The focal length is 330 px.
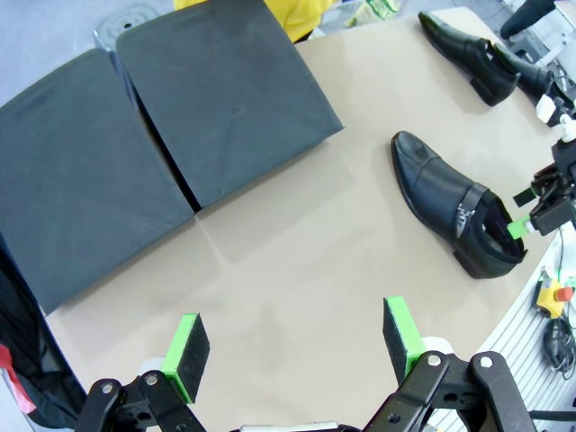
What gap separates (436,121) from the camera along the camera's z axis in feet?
1.775

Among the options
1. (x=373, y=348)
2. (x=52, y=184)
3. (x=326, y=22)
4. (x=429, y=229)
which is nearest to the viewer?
(x=52, y=184)

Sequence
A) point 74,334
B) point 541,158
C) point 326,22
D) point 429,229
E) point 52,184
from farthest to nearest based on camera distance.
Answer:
point 326,22, point 541,158, point 429,229, point 74,334, point 52,184

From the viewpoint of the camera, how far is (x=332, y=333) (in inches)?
15.87

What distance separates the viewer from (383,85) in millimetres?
537

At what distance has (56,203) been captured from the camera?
29.4 centimetres

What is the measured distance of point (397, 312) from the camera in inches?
4.83

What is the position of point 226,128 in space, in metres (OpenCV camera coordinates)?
(-0.075, -0.108, 0.366)

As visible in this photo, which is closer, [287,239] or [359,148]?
[287,239]

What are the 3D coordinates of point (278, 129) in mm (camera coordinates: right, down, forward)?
(-14, -112, 388)

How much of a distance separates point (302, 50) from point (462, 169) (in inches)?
13.83

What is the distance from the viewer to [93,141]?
310mm

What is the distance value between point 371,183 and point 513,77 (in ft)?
1.340

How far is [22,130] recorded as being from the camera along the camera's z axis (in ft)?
0.908

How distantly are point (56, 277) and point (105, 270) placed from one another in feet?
0.203

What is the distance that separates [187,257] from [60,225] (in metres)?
0.161

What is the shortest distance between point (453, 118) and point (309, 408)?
1.818ft

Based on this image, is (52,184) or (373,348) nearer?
(52,184)

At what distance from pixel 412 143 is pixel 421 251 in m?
0.165

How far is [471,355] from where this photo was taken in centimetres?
43.3

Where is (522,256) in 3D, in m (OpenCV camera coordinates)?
(0.340, 0.051, 0.393)

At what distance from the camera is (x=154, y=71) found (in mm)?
337

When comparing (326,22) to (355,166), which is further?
(326,22)
